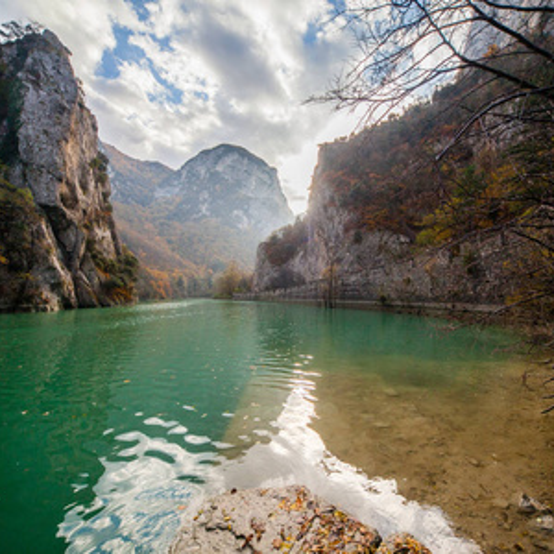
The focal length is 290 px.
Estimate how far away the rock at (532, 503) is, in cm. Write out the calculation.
Endpoints: (518, 496), (548, 513)
True size ≈ 27.4 cm
Size in pixels = √((548 - 518)² + (513 - 496)²) = 34 px
Distance = focal length × true size / size in pixels = 290 × 27.4 / 34 = 233.7 cm
